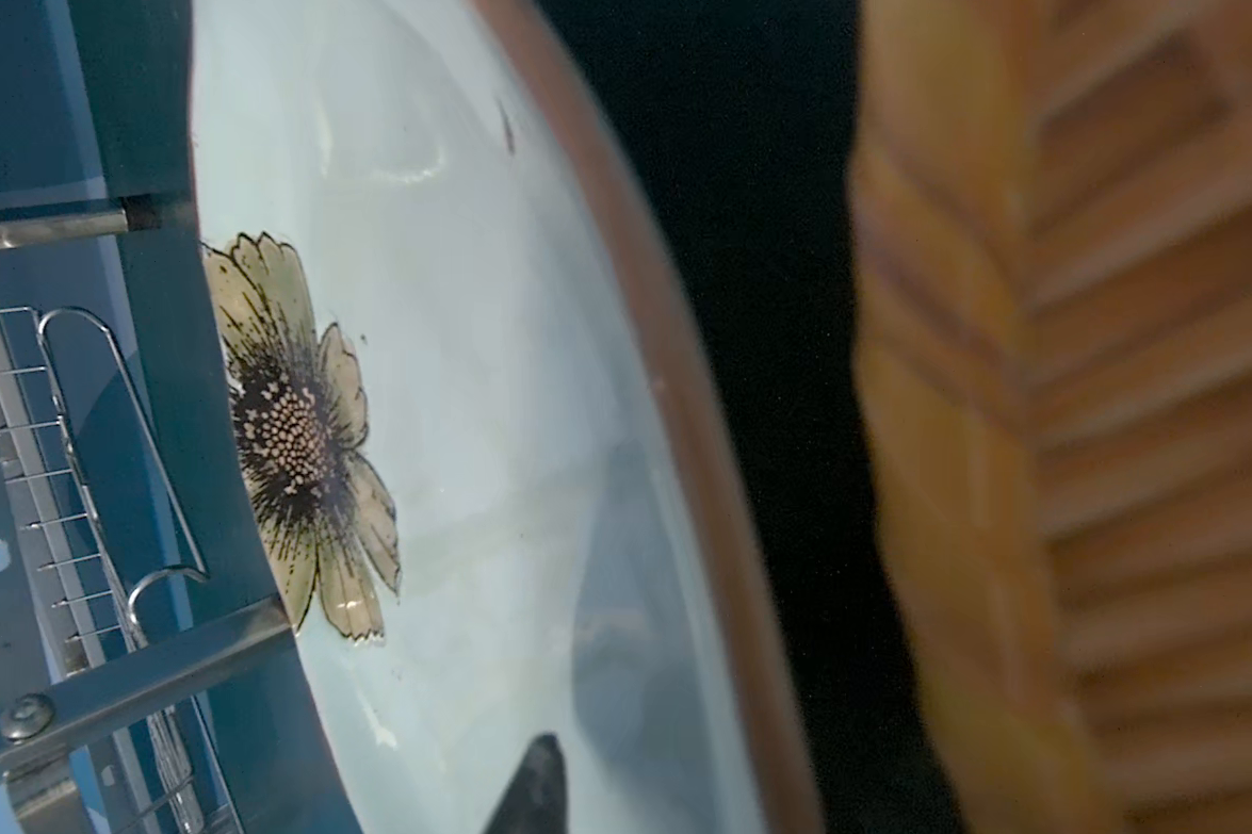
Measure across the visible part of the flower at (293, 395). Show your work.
Physical size ≈ 9.5 cm
Edge pixels: (253, 238), (357, 639)
Size in the image = √((357 − 253)² + (639 − 238)²) = 414 px
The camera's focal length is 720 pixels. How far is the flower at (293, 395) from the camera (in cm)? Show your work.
Distance = focal length × physical size / size in the image = 720 × 9.5 / 414 = 16.5 cm
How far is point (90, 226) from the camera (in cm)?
31.8
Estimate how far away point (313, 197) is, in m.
0.137
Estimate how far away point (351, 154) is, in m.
0.120
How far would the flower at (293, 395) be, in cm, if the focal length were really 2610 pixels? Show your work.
Distance = focal length × physical size / size in the image = 2610 × 9.5 / 414 = 59.9 cm
